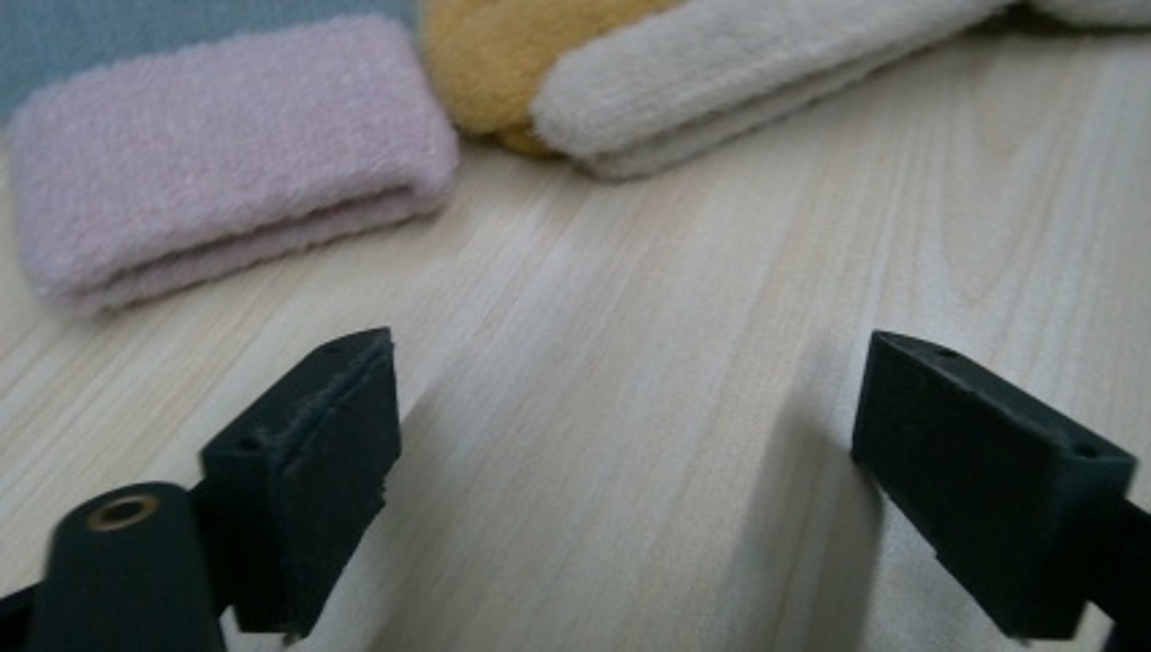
How much length does the pink cuff at (218,156) have? [inches] Tell me briefly. Answer: Around 3.0 inches long.
